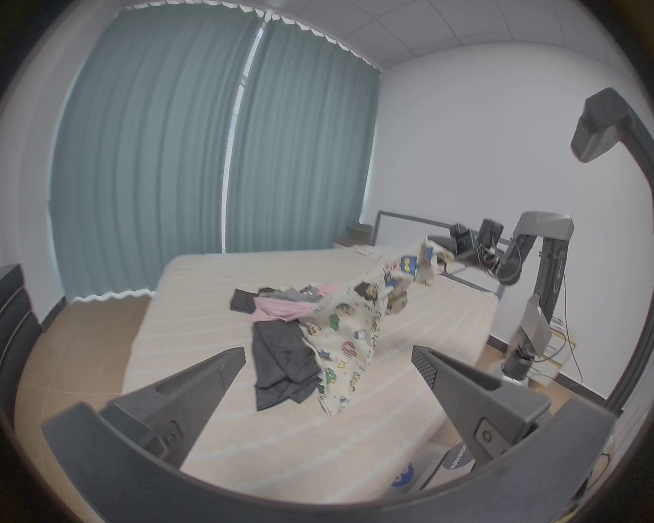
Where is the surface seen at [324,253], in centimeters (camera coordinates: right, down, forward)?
(-2.5, -7.6, 164.1)

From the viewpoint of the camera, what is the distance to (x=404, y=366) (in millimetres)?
479

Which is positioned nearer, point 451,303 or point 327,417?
point 327,417

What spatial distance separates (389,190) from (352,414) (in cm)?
206.3

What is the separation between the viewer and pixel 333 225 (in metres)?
2.101

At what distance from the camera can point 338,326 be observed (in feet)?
1.526

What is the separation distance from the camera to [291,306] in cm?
55.4

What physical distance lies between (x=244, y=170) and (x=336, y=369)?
1.580 meters

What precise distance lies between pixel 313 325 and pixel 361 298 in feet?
0.652

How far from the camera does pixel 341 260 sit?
147.7 centimetres

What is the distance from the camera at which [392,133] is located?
5.747 feet

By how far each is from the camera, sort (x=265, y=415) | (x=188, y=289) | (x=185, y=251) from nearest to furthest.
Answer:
(x=265, y=415)
(x=188, y=289)
(x=185, y=251)

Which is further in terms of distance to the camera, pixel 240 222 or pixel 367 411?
pixel 240 222

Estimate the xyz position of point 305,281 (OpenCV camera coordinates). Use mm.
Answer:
(-120, 111, 1001)

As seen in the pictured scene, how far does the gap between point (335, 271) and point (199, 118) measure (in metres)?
1.617

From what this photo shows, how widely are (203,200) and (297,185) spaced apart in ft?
2.871

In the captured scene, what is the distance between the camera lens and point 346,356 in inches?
17.49

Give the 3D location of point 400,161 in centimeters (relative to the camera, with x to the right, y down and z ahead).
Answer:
(81.4, -110.7, 173.4)

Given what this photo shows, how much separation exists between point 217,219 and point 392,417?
5.425 ft

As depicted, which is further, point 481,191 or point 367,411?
point 481,191

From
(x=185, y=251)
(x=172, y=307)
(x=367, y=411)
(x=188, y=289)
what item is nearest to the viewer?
(x=367, y=411)

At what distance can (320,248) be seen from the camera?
208.7cm

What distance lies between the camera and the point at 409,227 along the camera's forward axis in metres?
1.720
